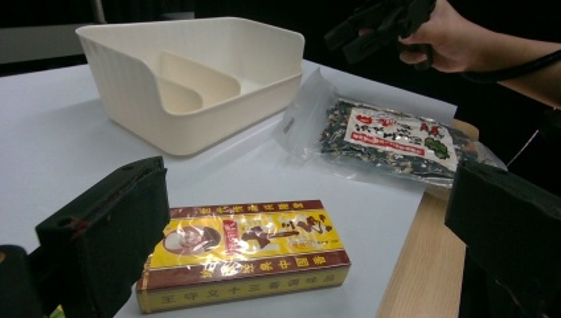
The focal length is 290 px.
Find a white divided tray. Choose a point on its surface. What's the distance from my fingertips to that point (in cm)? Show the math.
Where the fingertips would meet: at (305, 178), depth ≈ 11.4 cm
White divided tray: at (195, 76), depth ≈ 32.7 cm
Forward = object depth - fingertip depth = 32.7 - 11.4 = 21.3 cm
Right of the fingertips ≈ -10.7 cm
Down from the fingertips ≈ -10.2 cm
Distance = sqrt(forward^2 + right^2 + down^2) = sqrt(21.3^2 + (-10.7)^2 + (-10.2)^2) = 25.9 cm
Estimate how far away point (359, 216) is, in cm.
24.2
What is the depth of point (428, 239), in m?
0.25
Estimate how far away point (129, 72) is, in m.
0.23
